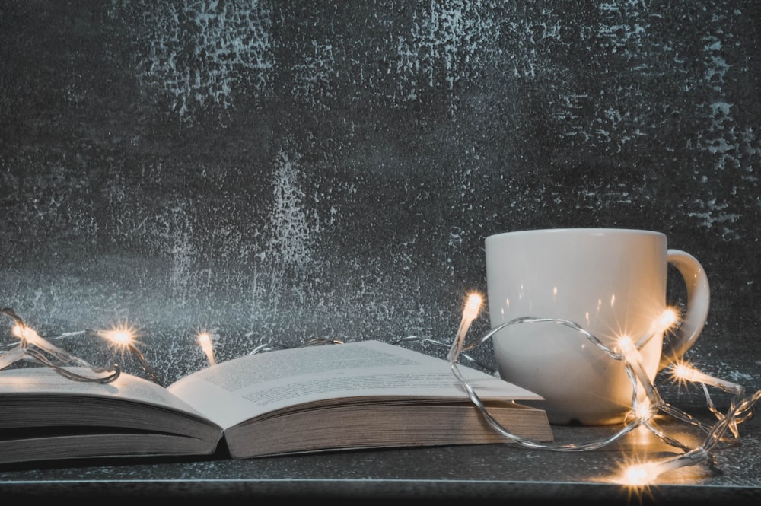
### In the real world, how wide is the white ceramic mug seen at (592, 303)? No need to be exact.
4 inches

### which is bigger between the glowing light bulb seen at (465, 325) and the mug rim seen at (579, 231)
the mug rim

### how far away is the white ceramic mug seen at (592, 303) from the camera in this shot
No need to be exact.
17 inches

